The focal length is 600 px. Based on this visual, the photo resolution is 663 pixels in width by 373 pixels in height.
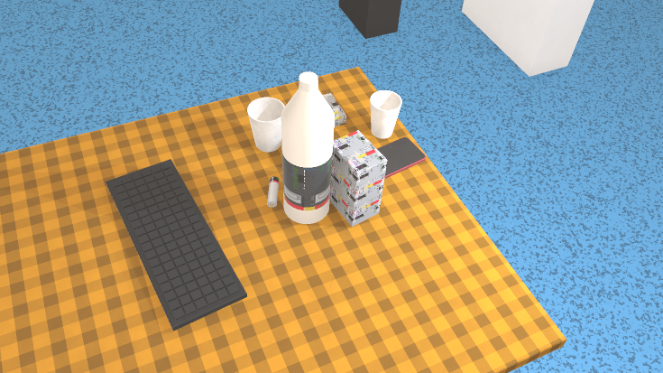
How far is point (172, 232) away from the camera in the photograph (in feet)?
3.556

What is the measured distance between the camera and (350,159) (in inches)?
40.92

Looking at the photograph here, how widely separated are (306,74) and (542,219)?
1.432 meters

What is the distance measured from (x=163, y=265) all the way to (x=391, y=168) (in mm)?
484

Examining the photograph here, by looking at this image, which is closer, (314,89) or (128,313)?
(314,89)

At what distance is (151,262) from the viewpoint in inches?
40.94

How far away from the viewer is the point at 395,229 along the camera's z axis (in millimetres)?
1129

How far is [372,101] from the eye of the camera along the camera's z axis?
49.73 inches

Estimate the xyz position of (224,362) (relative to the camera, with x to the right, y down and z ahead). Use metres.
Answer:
(-0.168, 0.276, 0.941)

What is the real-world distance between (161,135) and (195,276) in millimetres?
383

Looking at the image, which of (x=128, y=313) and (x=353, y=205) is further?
(x=353, y=205)

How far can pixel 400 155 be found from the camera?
1.250 meters

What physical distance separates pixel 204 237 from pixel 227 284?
109 millimetres

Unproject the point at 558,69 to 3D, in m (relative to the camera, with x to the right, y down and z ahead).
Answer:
(1.037, -0.535, 2.688)

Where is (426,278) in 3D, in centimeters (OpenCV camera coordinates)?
(16.9, 16.4, 105.9)

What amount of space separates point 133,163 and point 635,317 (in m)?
1.561

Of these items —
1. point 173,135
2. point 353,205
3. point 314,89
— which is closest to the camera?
point 314,89

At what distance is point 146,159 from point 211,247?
0.919 ft

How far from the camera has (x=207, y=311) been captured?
3.233 feet

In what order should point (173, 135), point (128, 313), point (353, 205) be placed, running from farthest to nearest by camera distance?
point (173, 135), point (353, 205), point (128, 313)

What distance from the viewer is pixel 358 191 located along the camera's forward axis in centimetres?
105.7

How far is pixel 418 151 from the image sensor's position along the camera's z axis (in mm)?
1261
